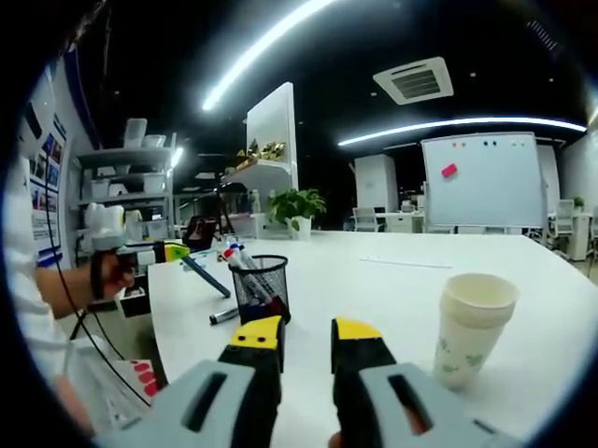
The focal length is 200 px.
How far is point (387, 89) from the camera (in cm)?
204.1
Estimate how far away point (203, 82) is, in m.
1.950
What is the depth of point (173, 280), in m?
0.455
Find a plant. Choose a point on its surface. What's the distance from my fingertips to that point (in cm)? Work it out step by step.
Where the fingertips would meet: pixel (323, 304), depth ≈ 12.8 cm
Plant: pixel (291, 204), depth ≈ 111.8 cm
Ahead = object depth - fingertip depth = 111.8 - 12.8 = 99.0 cm
Right of the fingertips ≈ -10.0 cm
Down from the fingertips ≈ -16.5 cm
Distance = sqrt(ahead^2 + right^2 + down^2) = sqrt(99.0^2 + (-10.0)^2 + (-16.5)^2) = 100.9 cm
